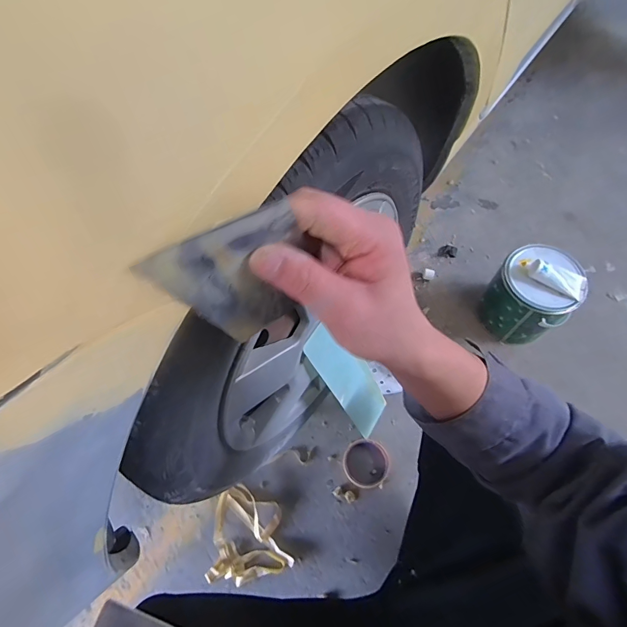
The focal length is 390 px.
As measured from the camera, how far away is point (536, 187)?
110.3 centimetres

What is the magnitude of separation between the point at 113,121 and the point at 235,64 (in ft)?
0.58

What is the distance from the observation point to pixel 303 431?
2.665 feet

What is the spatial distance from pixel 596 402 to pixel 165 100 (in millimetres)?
1062

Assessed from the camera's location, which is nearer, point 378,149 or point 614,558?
point 614,558

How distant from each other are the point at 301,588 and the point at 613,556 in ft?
1.89

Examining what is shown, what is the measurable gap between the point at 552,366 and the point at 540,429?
0.74 meters

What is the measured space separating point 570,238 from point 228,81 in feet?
3.13

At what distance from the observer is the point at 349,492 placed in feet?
2.47

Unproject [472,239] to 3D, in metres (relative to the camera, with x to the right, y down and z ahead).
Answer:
(0.414, -0.191, 1.007)

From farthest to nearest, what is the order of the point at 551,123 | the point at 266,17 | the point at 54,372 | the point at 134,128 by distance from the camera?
1. the point at 551,123
2. the point at 134,128
3. the point at 266,17
4. the point at 54,372

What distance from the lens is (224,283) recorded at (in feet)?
0.70

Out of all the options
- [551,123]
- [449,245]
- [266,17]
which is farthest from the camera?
[551,123]

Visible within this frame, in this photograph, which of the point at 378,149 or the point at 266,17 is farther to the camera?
the point at 266,17

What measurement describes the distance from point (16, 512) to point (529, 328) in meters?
0.85

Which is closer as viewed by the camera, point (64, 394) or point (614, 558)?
point (64, 394)

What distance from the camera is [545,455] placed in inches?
12.05

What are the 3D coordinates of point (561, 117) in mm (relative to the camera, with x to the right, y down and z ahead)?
(759, -599, 1185)

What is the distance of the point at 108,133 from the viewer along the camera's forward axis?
1.688 ft

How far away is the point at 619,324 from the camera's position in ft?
3.02

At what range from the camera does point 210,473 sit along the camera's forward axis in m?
0.48

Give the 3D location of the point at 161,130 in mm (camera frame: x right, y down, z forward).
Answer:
(-212, -255, 540)

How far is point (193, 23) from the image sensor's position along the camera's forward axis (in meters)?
0.48
